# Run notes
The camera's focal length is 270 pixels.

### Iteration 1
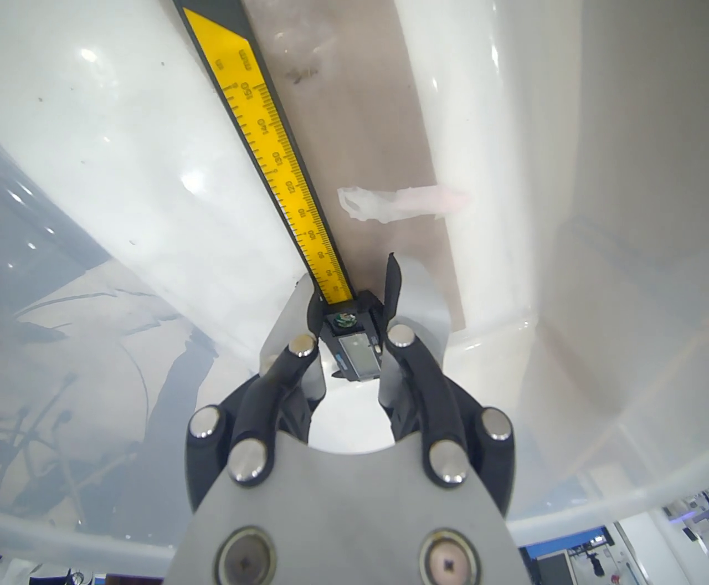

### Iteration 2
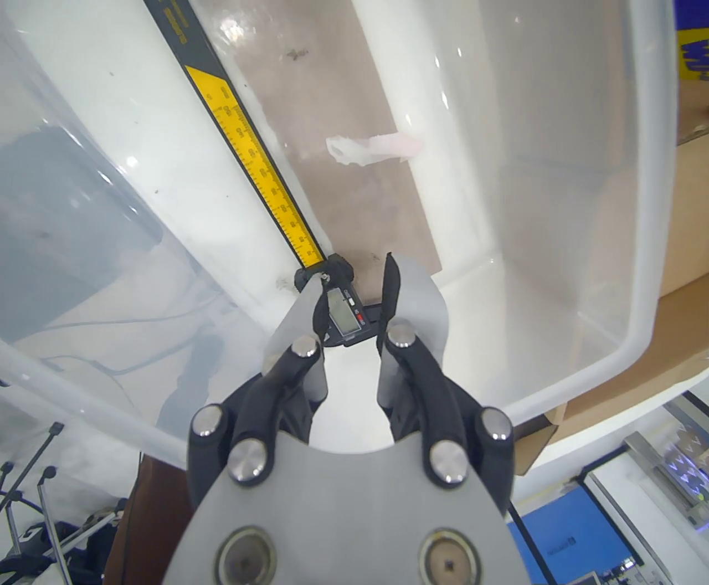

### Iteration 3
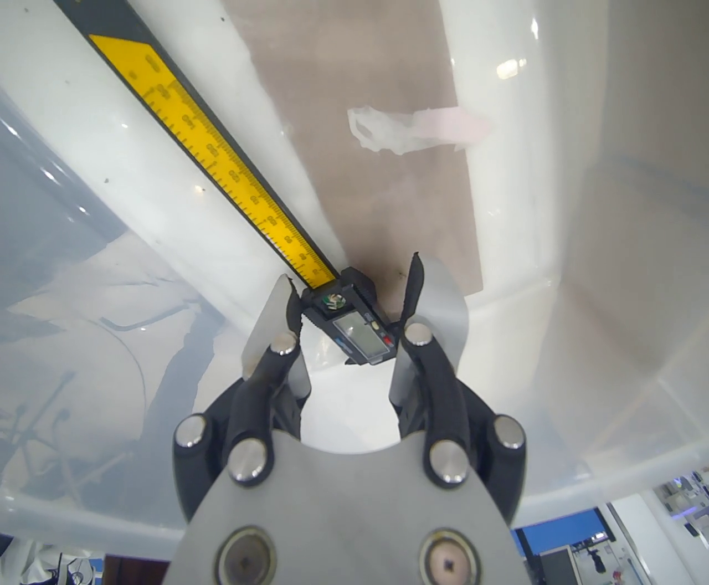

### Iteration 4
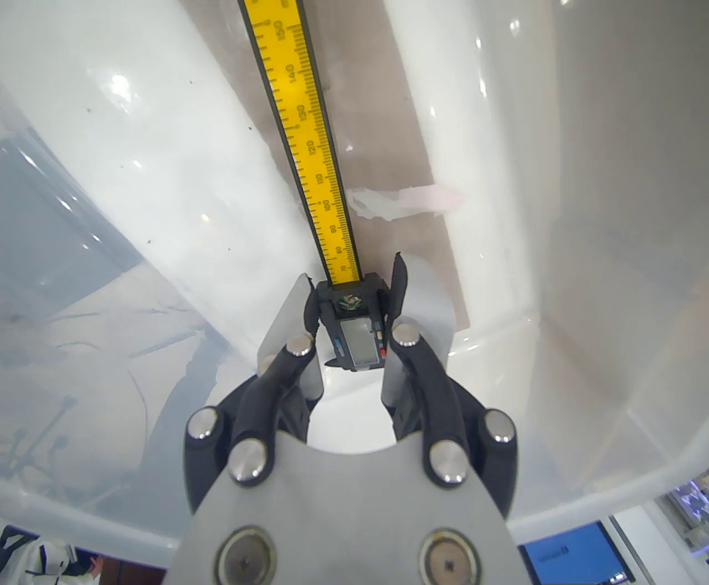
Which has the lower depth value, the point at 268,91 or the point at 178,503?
The point at 268,91 is in front.

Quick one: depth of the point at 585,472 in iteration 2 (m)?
About 3.006 m.

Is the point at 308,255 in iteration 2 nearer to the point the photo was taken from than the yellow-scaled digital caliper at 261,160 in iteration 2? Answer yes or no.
no

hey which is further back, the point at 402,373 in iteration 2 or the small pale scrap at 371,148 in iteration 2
The small pale scrap at 371,148 in iteration 2 is deeper.

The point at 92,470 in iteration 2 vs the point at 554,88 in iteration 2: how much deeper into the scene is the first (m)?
Roughly 1.200 m farther from the camera.

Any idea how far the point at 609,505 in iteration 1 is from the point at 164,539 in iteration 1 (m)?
approx 0.188 m

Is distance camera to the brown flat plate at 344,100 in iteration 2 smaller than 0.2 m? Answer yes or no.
yes

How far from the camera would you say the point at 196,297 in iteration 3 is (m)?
I'd say 0.131 m.

